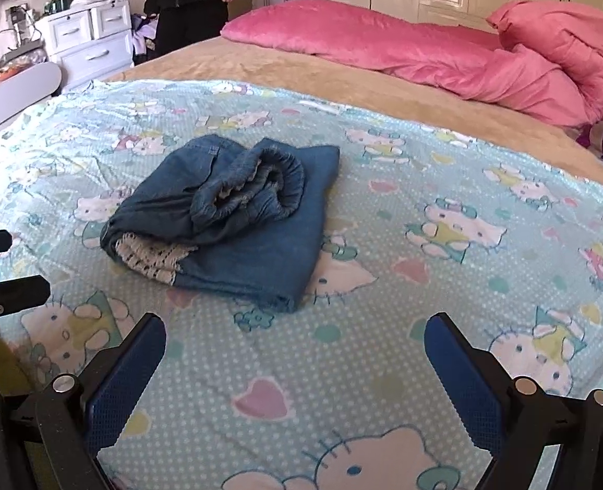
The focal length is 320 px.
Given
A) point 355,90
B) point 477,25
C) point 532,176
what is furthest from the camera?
point 477,25

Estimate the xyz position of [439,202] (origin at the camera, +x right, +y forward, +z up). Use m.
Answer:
(0.161, 0.348, 0.048)

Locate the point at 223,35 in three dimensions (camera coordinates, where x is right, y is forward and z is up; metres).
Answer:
(-0.354, 1.220, 0.961)

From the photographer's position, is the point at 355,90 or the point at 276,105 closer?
the point at 276,105

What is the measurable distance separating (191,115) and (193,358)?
473 mm

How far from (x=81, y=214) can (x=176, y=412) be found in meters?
0.28

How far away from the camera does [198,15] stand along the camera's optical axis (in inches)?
49.34

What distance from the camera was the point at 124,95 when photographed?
65.1 centimetres

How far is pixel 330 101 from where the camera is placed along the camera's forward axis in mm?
564

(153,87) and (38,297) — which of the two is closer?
(38,297)

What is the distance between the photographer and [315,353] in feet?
0.69

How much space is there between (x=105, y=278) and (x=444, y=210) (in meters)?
0.36

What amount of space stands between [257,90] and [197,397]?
0.60 m

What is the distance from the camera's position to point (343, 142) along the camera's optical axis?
44.6cm

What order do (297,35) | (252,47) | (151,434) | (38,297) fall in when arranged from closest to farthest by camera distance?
(38,297) < (151,434) < (297,35) < (252,47)

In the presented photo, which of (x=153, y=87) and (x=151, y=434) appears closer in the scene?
(x=151, y=434)

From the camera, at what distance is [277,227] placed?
0.29 meters

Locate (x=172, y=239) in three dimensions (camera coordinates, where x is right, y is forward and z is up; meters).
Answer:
(-0.108, 0.256, 0.004)

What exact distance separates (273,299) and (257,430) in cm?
9.8

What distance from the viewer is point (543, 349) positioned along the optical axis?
20.0 centimetres

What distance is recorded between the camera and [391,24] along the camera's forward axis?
3.074 ft

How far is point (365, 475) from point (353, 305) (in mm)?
127

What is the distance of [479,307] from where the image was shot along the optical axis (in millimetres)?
238
